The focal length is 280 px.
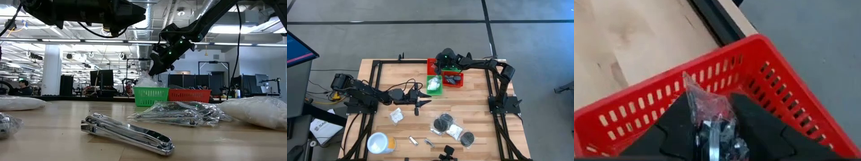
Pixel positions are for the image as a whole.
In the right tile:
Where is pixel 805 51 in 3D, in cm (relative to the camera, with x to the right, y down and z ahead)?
(42.3, -14.6, 139.1)

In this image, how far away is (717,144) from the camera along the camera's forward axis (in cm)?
8.3

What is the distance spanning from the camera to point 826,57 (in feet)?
4.57

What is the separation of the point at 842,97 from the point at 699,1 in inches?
46.18

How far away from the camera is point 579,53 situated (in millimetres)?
249

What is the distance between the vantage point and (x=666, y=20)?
0.921ft

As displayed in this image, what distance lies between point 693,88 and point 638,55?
16.5cm

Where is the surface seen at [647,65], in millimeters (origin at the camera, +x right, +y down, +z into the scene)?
(-66, -14, 253)

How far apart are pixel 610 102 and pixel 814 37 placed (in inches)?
55.36

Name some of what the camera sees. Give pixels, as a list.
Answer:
- clear wrapped sachet [711,129]

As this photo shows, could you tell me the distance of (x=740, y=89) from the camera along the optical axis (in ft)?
0.82

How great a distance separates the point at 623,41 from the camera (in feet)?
0.86

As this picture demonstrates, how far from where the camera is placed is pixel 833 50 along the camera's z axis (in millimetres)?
1420

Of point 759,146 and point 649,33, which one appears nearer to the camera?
point 759,146

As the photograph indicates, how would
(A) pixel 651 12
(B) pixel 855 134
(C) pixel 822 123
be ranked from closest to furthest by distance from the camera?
(C) pixel 822 123, (A) pixel 651 12, (B) pixel 855 134

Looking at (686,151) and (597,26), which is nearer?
(686,151)

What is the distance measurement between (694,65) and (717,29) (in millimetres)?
82

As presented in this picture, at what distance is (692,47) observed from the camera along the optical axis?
27.0 cm
